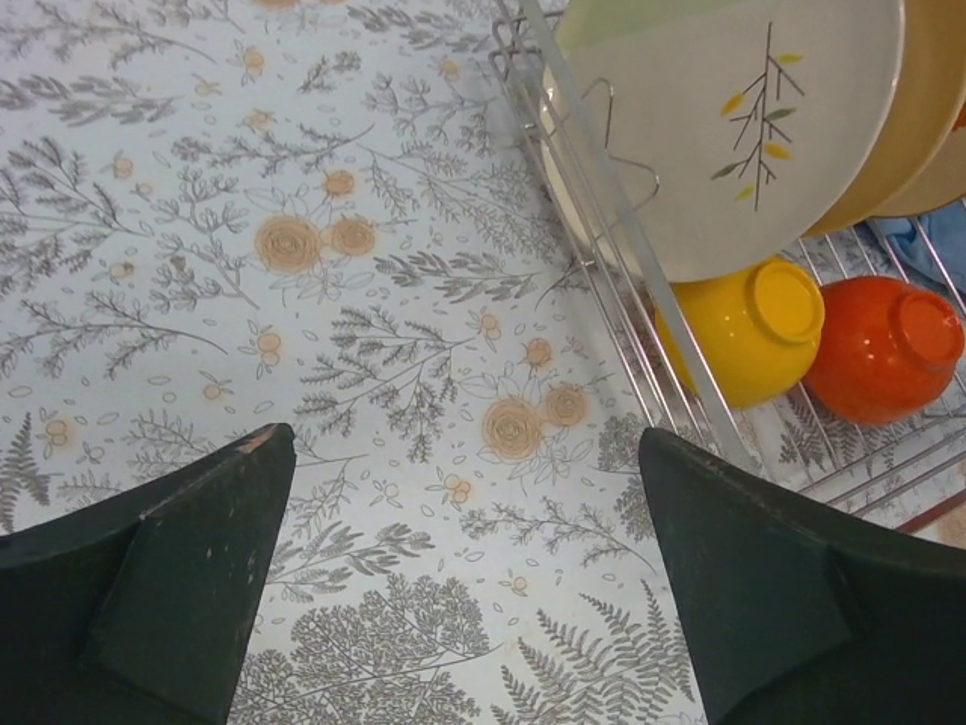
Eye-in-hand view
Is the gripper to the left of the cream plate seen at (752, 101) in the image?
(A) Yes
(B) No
A
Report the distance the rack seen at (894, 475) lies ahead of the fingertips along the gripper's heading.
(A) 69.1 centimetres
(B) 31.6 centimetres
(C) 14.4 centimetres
C
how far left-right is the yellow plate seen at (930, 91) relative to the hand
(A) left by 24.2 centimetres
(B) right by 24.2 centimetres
B
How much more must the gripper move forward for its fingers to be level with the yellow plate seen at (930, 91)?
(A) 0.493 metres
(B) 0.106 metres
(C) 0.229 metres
C
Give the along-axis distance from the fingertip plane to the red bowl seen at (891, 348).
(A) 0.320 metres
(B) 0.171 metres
B
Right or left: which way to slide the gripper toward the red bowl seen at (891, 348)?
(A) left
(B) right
B
